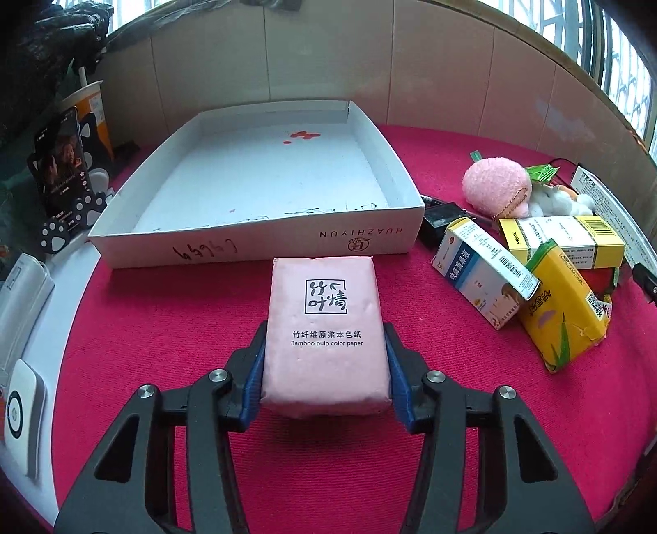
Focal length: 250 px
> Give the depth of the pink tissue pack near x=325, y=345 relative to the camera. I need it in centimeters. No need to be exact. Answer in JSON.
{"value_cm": 9}
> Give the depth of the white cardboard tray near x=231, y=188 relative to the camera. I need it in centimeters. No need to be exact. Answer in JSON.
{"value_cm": 23}
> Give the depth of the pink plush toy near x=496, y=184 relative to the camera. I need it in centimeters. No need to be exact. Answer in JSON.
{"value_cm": 18}
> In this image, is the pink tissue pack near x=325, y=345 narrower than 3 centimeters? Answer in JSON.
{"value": false}
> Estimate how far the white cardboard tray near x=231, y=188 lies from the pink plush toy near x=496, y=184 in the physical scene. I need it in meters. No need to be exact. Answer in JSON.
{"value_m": 0.25}
